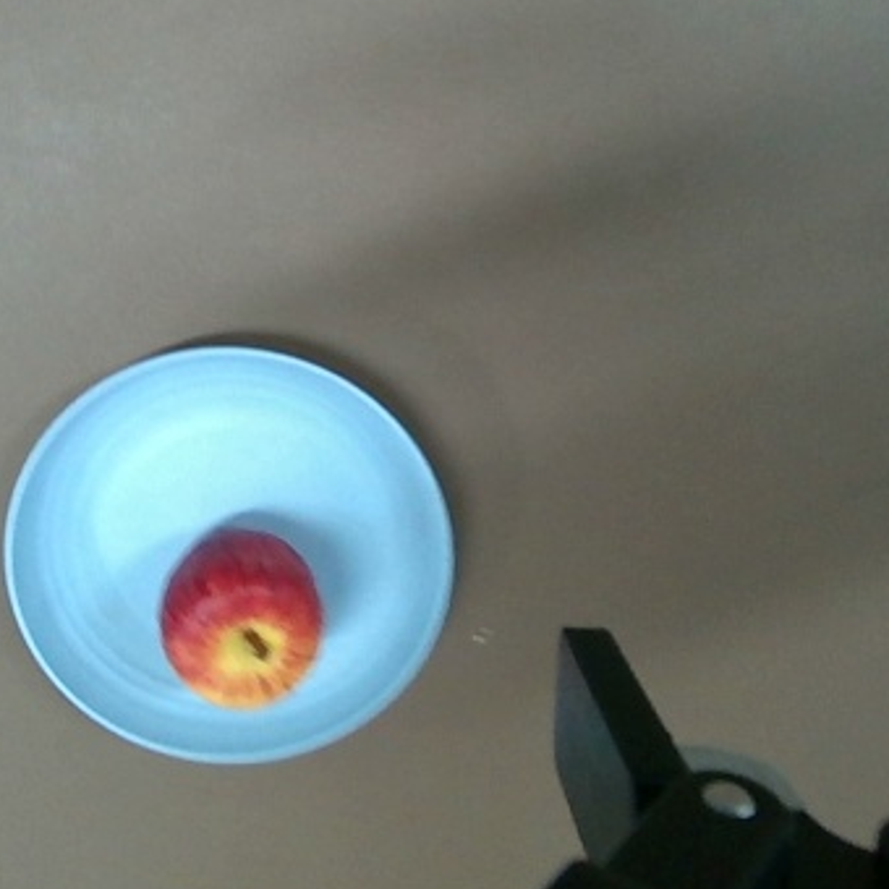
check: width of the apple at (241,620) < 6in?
Yes.
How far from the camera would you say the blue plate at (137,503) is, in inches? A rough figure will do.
Estimated at 18in.
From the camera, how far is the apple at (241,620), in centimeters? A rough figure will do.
42cm, roughly.
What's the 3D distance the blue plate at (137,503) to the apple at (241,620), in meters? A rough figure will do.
Close to 0.08m.
